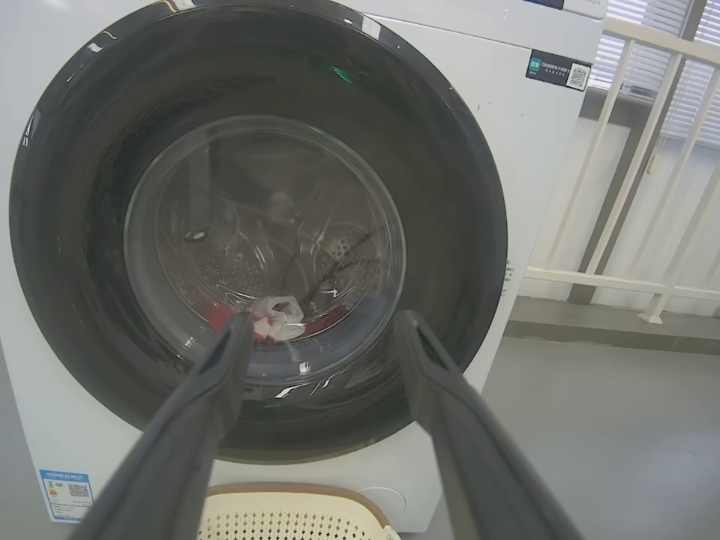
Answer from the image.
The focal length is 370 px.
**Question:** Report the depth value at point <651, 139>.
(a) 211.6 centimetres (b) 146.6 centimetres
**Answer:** b

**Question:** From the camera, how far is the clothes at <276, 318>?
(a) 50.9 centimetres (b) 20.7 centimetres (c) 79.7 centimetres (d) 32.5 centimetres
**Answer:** a

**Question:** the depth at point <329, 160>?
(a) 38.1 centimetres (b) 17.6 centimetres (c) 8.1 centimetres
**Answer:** a

